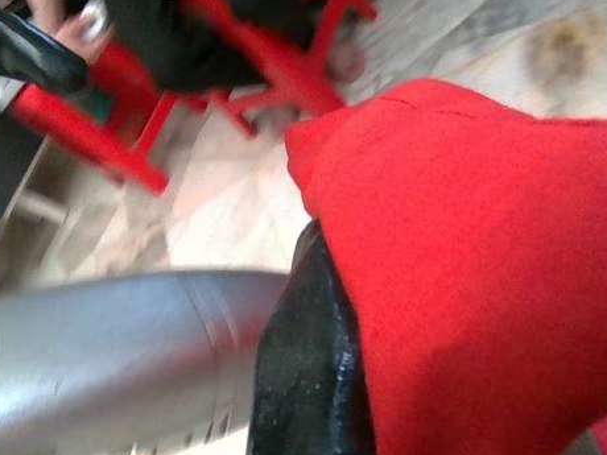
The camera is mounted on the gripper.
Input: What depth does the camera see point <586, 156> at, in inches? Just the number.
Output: 3.0
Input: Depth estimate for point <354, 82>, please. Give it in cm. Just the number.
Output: 127.5
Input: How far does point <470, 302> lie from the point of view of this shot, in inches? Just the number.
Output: 2.9
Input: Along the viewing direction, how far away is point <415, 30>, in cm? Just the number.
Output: 120.9
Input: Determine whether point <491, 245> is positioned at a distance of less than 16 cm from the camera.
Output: yes
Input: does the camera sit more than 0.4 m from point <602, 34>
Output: yes
